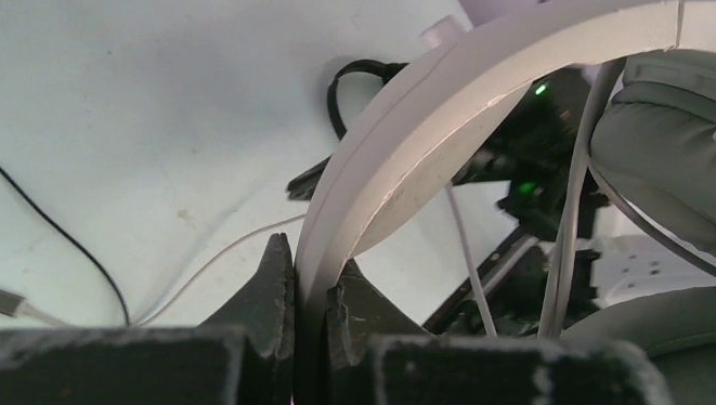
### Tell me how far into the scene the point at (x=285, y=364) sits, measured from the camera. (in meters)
0.069 m.

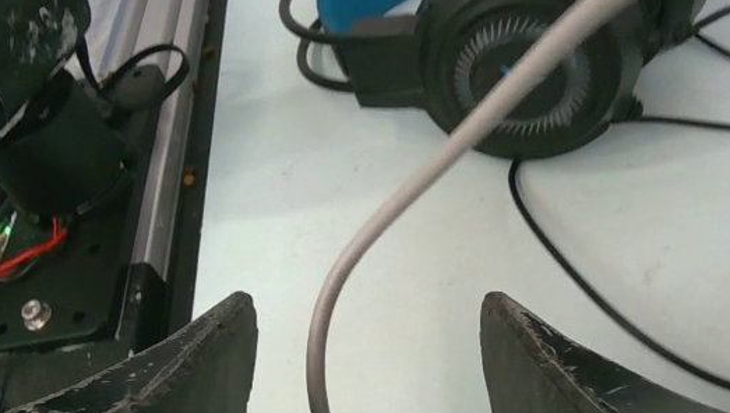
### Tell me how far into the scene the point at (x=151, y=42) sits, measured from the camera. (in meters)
0.427 m.

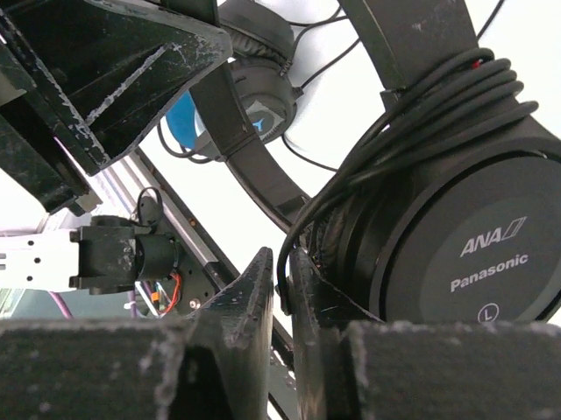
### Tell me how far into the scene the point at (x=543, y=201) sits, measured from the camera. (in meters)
0.114 m.

